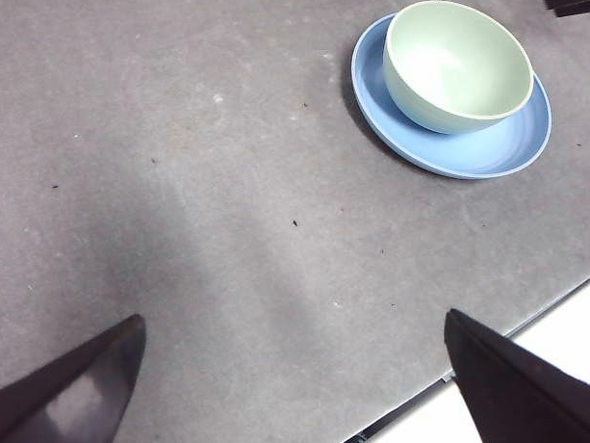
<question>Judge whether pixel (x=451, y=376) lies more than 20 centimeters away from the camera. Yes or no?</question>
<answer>yes</answer>
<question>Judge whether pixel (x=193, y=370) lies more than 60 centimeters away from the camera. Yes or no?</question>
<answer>no</answer>
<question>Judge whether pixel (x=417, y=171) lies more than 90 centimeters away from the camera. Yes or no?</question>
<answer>no</answer>
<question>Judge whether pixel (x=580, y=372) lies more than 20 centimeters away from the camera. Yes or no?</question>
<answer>yes</answer>
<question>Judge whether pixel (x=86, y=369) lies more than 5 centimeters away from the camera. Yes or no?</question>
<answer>yes</answer>
